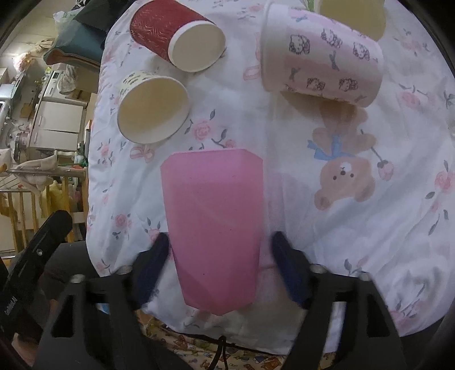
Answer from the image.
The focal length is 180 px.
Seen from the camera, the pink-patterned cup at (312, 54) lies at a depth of 59mm.
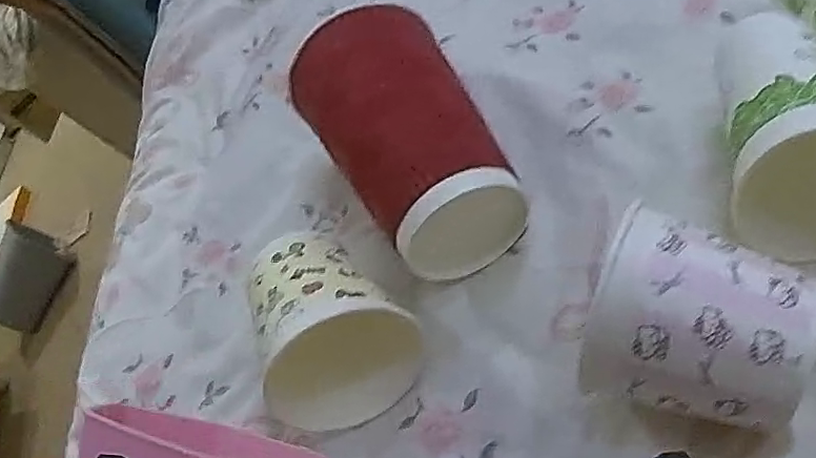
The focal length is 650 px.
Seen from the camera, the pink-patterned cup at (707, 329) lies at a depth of 173mm.
